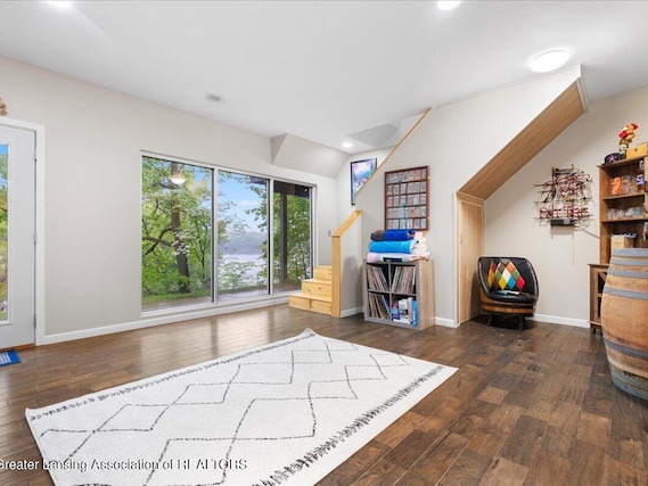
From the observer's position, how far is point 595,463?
157 cm

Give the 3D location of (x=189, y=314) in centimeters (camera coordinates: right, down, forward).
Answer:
(-175, 93, 451)

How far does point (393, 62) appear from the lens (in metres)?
3.21

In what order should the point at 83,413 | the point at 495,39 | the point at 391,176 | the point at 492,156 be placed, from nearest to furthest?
the point at 83,413 → the point at 495,39 → the point at 492,156 → the point at 391,176

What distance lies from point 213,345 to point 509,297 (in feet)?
10.3

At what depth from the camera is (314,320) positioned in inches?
173

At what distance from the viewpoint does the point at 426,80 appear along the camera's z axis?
11.7 feet

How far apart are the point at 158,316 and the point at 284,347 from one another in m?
1.95

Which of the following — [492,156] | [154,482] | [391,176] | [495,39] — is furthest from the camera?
[391,176]

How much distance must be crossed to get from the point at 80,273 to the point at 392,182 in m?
3.72

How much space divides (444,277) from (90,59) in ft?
13.9

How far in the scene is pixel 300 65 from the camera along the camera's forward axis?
3.29 m

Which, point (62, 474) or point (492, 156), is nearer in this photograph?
point (62, 474)

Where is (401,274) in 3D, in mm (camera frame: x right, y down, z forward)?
(902, 372, 4052)

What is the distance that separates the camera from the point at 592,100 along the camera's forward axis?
13.0 feet

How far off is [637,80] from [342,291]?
387 cm

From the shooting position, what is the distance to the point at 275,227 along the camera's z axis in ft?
19.0

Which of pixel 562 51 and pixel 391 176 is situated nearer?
pixel 562 51

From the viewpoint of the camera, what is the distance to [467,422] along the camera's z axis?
1903mm

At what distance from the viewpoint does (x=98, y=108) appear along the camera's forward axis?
3.73 m

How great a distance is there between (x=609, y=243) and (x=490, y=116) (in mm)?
1895

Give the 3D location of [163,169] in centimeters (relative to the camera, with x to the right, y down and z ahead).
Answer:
(-206, -95, 444)

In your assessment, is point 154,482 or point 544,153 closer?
point 154,482
